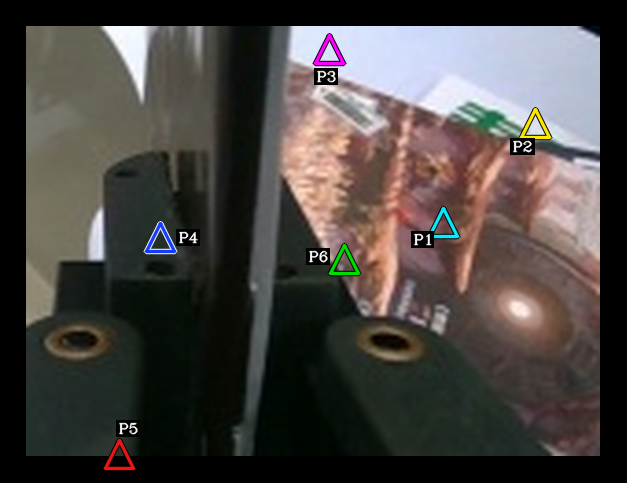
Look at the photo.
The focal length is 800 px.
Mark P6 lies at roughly 395mm from the camera.
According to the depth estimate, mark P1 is 431mm from the camera.
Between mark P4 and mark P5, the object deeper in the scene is mark P4.
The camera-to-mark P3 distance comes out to 556mm.
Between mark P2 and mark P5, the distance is 499mm.
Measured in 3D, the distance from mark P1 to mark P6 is 65mm.
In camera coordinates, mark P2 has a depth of 529mm.
